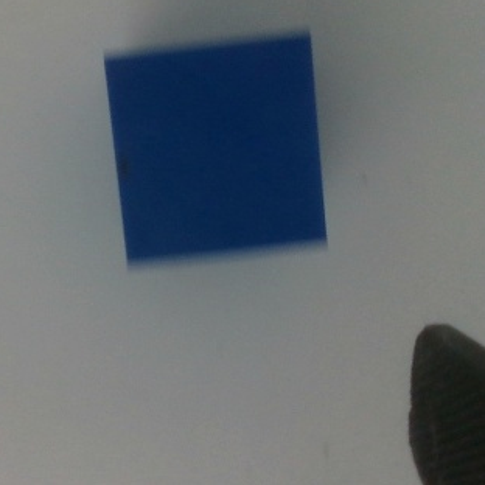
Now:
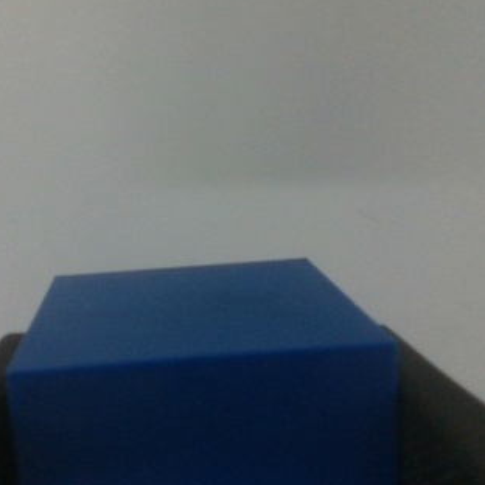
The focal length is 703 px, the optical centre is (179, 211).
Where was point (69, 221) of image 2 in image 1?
hidden
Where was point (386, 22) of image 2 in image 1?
out of view
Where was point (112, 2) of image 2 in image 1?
out of view
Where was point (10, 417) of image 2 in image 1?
on the gripper
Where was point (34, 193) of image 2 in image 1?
hidden
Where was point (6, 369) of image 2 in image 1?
on the gripper
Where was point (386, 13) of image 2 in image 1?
out of view
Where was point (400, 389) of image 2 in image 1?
on the gripper
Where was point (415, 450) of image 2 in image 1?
on the gripper
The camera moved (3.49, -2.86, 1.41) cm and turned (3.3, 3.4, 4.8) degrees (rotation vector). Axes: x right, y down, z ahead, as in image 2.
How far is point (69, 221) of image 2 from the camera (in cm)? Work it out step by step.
In image 1: hidden, so can't triangulate
Depth ≈ 20.9 cm
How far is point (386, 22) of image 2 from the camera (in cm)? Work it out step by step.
In image 1: out of view, so can't triangulate
Depth ≈ 21.4 cm
